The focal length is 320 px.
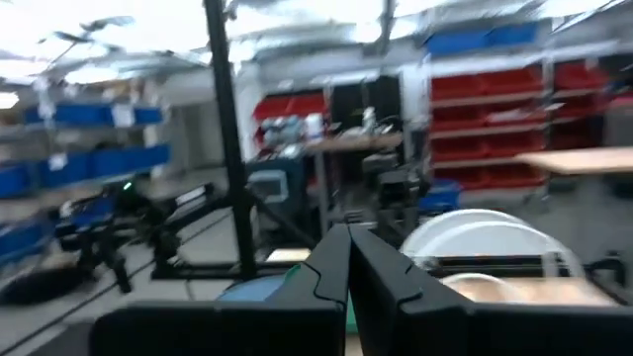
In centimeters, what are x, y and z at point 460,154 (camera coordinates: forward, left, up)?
(336.2, -151.8, 25.1)

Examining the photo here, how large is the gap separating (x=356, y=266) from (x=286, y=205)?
8.542 ft

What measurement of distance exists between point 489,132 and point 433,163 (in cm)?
62.7

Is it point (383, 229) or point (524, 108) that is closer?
point (383, 229)

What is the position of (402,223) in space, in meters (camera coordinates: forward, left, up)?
(0.525, -0.140, -0.075)

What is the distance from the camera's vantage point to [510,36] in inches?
119.46

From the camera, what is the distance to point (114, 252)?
0.66 metres

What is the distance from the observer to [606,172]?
1660 millimetres

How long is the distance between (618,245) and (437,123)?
1776mm

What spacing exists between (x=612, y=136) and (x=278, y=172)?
2.67 metres

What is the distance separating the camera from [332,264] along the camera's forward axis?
0.07m

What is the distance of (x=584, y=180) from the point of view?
2119mm

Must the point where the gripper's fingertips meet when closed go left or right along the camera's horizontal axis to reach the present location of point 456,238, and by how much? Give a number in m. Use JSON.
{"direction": "right", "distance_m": 0.156}

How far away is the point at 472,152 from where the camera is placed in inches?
131.43

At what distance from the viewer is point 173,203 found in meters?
0.83

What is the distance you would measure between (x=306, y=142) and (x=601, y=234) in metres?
2.21

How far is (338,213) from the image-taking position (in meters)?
2.78

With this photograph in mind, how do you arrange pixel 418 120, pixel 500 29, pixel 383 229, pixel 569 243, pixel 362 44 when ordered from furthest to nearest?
1. pixel 362 44
2. pixel 418 120
3. pixel 500 29
4. pixel 569 243
5. pixel 383 229

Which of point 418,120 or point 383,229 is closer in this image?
point 383,229

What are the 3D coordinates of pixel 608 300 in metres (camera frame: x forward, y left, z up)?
(0.548, -0.507, -0.212)

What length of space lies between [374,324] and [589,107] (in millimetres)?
4585

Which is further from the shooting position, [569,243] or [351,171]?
[351,171]

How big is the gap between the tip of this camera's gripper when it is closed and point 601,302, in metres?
0.68

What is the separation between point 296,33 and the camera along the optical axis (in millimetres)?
4401

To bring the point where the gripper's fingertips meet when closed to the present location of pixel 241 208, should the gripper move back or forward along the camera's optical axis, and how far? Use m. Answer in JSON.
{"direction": "forward", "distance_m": 0.633}

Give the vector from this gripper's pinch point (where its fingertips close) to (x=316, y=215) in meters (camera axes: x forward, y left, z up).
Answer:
(2.773, 0.022, -0.313)

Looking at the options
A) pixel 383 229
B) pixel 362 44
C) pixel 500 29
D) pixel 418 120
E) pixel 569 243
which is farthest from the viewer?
pixel 362 44
